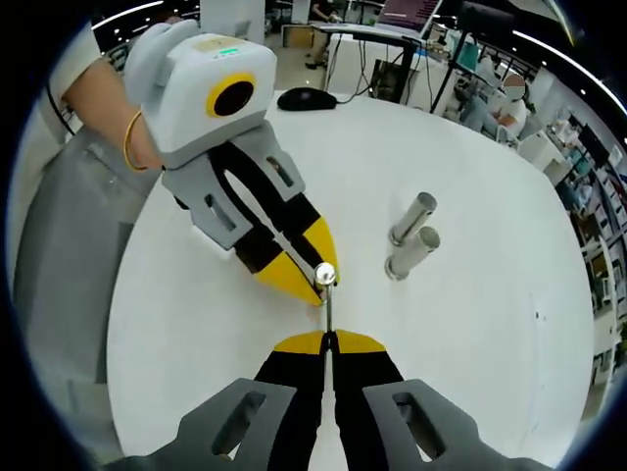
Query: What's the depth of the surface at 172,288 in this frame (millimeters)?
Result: about 163mm
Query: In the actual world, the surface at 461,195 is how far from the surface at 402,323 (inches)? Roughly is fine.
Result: about 9in
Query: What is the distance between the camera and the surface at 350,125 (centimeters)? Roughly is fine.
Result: about 32cm
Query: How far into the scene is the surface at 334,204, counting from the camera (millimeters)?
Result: about 227mm
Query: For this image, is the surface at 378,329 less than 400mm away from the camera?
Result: yes
